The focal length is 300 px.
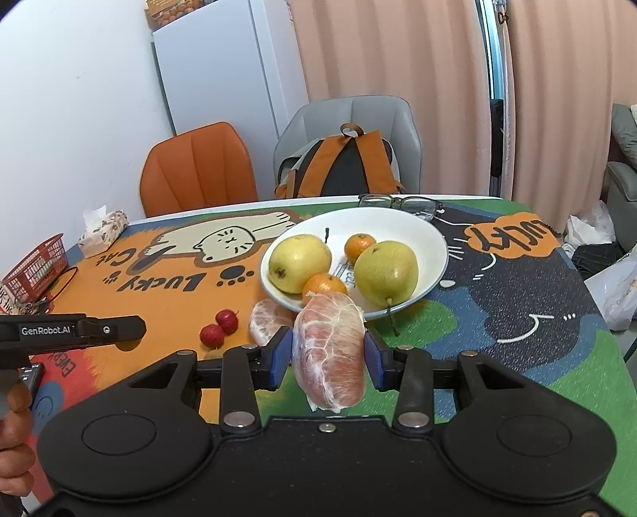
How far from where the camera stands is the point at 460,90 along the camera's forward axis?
121.0 cm

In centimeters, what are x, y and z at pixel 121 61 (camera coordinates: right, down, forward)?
(-82.9, -80.7, 76.5)

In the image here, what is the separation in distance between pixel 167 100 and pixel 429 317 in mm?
1358

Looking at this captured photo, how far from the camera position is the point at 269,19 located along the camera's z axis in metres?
0.847

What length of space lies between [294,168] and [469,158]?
1069mm

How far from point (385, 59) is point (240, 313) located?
143.8 cm

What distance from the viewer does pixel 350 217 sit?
39.9cm

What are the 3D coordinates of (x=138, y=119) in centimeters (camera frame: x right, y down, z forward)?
(-77.8, -58.9, 93.9)

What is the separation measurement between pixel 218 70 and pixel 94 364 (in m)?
1.134

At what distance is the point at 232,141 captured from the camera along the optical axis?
3.402 ft

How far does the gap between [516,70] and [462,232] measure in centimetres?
135.2

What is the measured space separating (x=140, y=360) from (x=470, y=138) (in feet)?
5.349

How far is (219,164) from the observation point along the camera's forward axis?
1.073 m

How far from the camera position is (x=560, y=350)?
20.4 cm

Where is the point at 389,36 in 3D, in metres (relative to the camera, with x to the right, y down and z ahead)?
(0.310, -1.114, 1.129)

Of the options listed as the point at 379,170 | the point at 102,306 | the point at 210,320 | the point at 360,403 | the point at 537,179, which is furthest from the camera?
the point at 537,179

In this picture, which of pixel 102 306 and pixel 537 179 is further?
pixel 537 179

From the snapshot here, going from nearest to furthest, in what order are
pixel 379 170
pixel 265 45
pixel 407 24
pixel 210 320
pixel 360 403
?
pixel 360 403, pixel 210 320, pixel 379 170, pixel 265 45, pixel 407 24

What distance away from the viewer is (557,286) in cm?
26.7

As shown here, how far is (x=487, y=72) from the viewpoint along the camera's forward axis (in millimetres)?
1130

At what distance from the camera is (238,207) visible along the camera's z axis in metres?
0.601

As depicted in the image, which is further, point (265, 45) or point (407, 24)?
point (407, 24)

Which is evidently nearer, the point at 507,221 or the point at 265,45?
the point at 507,221
